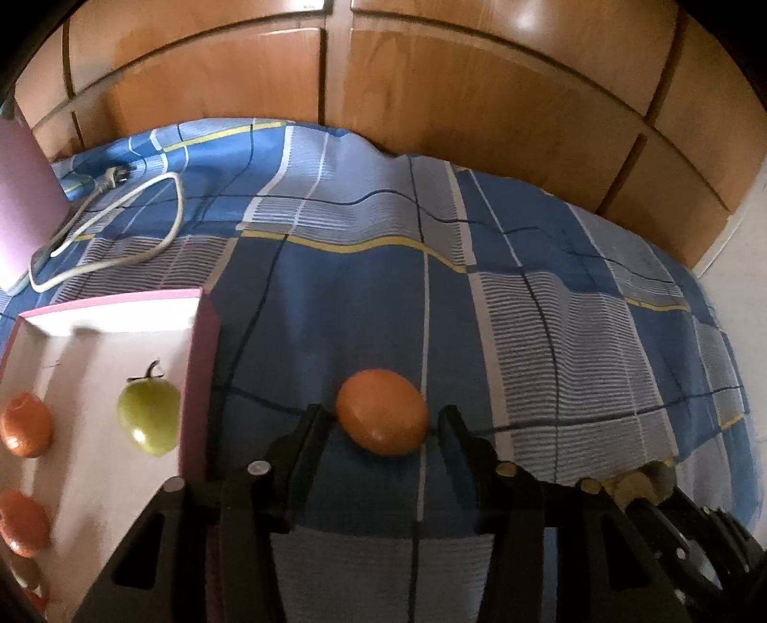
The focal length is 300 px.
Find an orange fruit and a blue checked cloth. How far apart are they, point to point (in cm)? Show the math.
Orange fruit: pixel (382, 412), depth ≈ 10.7 cm
Blue checked cloth: pixel (552, 312), depth ≈ 17.4 cm
Offset across the image ≈ 12.2 cm
Depth offset = 17.4 - 10.7 = 6.7 cm
Total distance = √(offset across the image² + depth offset²) = √(12.2² + 6.7²) = 13.9 cm
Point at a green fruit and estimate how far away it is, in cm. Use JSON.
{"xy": [149, 416], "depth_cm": 8.6}
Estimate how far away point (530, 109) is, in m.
0.220
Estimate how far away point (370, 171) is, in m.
0.215
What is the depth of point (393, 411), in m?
0.107
